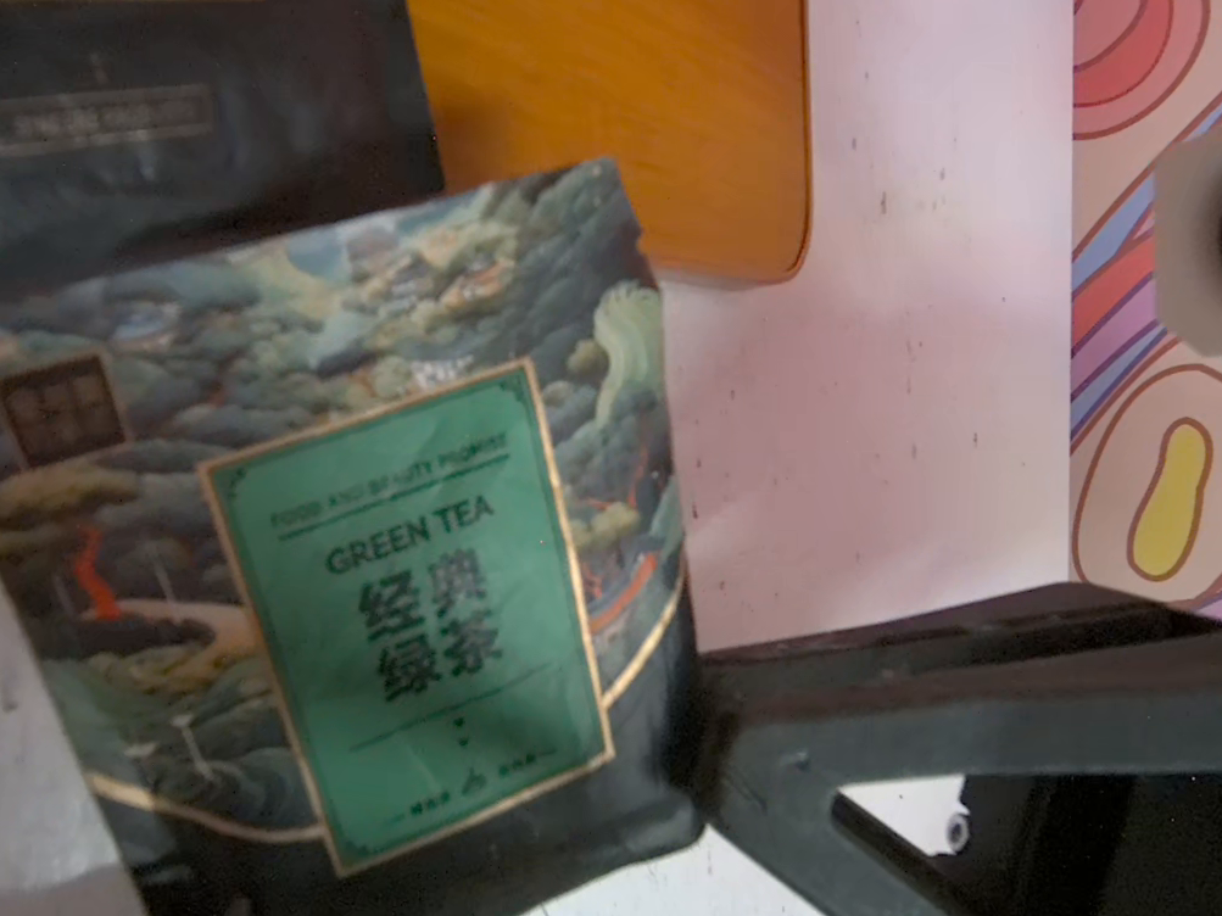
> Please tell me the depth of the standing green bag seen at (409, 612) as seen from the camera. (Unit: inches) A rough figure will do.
4
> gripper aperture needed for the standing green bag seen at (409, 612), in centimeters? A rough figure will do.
8
